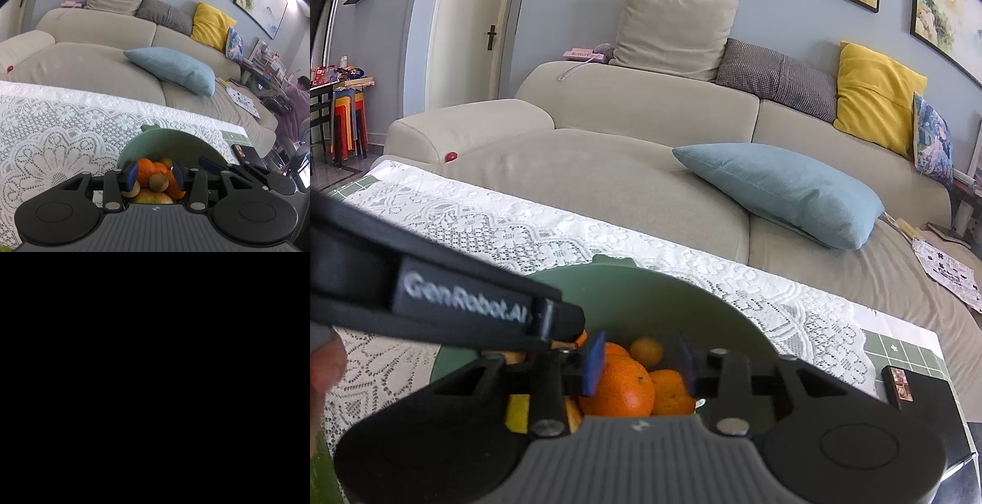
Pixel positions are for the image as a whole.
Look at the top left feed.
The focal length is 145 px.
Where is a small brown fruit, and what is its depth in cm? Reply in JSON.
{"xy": [159, 183], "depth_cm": 17.3}
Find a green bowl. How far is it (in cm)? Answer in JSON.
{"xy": [170, 139], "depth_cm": 25.0}
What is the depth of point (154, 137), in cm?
23.1
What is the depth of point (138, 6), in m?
0.836
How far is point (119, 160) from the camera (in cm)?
16.1
